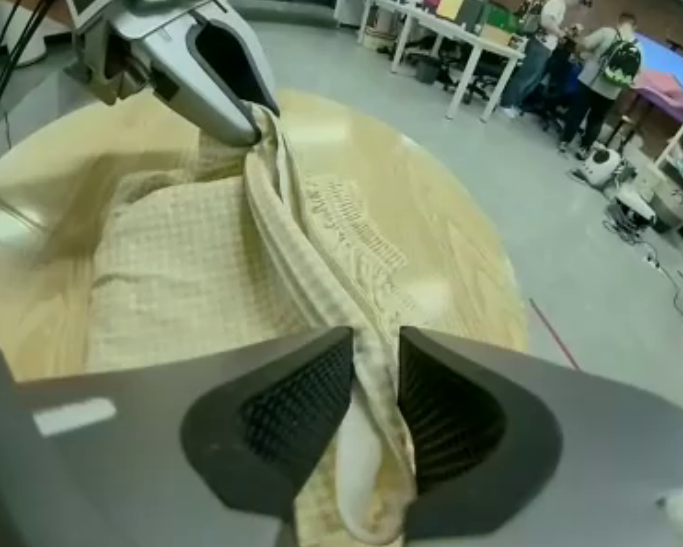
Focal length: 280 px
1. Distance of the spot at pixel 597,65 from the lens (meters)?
1.43
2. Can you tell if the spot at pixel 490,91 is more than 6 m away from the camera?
No
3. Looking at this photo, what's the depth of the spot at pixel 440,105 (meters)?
2.27
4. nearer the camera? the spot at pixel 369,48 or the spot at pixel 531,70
spot at pixel 531,70
